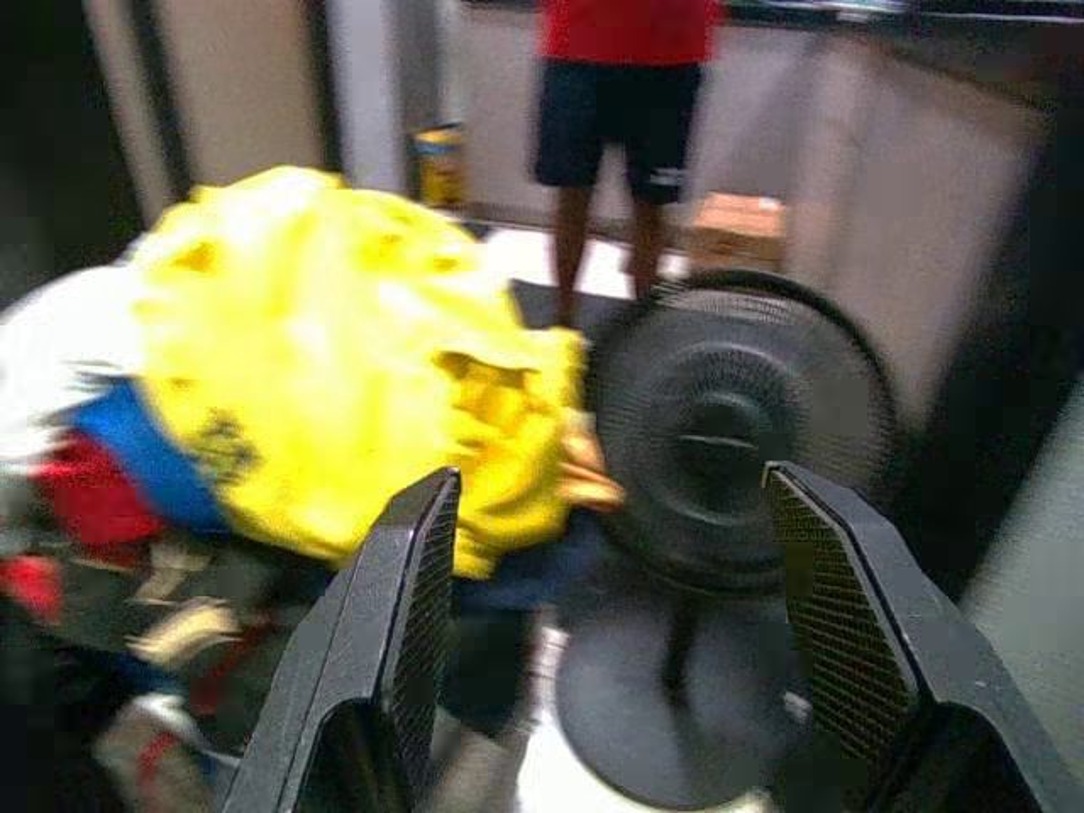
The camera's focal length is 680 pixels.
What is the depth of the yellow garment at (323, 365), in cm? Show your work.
True size ≈ 24.8 cm
Opposite edges: (148, 344), (576, 396)
Size in the image = √((576 - 148)² + (396 - 344)²) = 431 px
Distance from the camera = focal length × true size / size in the image = 680 × 24.8 / 431 = 39.1 cm
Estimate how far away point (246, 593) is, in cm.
34.8
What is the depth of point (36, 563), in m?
0.37
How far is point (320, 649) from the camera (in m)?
0.07
